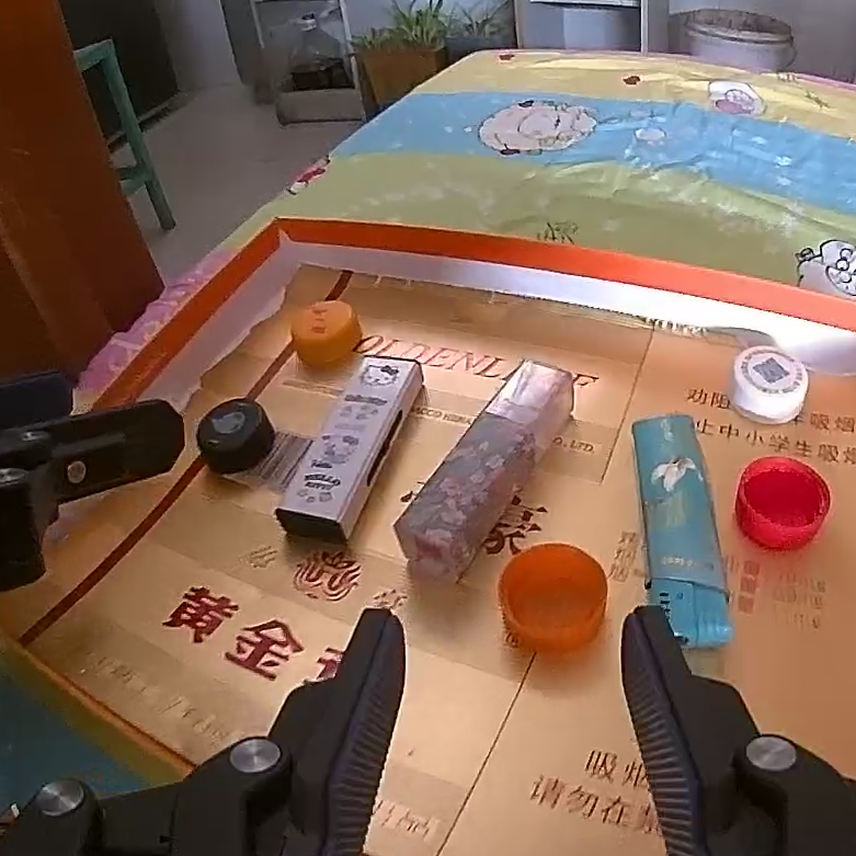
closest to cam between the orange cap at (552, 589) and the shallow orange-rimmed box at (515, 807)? the shallow orange-rimmed box
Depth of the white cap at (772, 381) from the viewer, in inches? about 9.1 in
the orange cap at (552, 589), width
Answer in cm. about 3.0 cm
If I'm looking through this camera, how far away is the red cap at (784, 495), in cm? about 20.6 cm
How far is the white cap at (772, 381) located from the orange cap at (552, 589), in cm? about 11.3 cm
